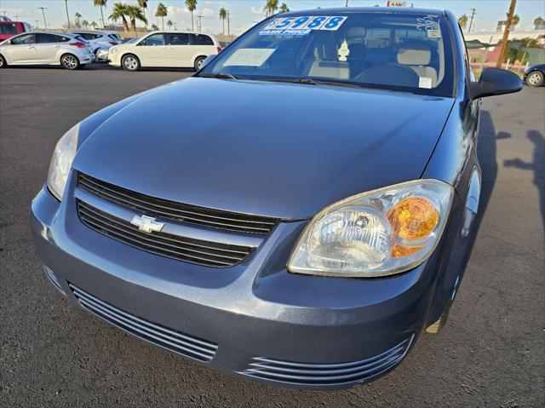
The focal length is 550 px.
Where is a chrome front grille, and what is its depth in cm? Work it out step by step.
Position in the image: (176, 209)
Endpoints: (77, 183), (270, 229)
Apparent size = sqrt((270 - 77)^2 + (229 - 183)^2) = 198 px
Real size ≈ 65.5 cm
Distance from the camera = focal length * real size / apparent size = 550 * 65.5 / 198 = 181.9 cm
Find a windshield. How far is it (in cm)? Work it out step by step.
Position in the image: (346, 51)
Endpoints: (215, 58), (451, 53)
Apparent size = sqrt((451 - 215)^2 + (58 - 53)^2) = 236 px
Real size ≈ 131.7 cm
Distance from the camera = focal length * real size / apparent size = 550 * 131.7 / 236 = 306.9 cm
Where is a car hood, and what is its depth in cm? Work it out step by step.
Position in the image: (265, 144)
Endpoints: (78, 152), (438, 134)
Apparent size = sqrt((438 - 78)^2 + (152 - 134)^2) = 360 px
Real size ≈ 132.7 cm
Distance from the camera = focal length * real size / apparent size = 550 * 132.7 / 360 = 202.7 cm
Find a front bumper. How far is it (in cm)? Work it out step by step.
Position in the image: (238, 307)
Endpoints: (44, 262), (412, 344)
Apparent size = sqrt((412 - 44)^2 + (344 - 262)^2) = 377 px
Real size ≈ 118.7 cm
Distance from the camera = focal length * real size / apparent size = 550 * 118.7 / 377 = 173.2 cm
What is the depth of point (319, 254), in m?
1.73
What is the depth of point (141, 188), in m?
1.86
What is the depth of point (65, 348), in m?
2.23
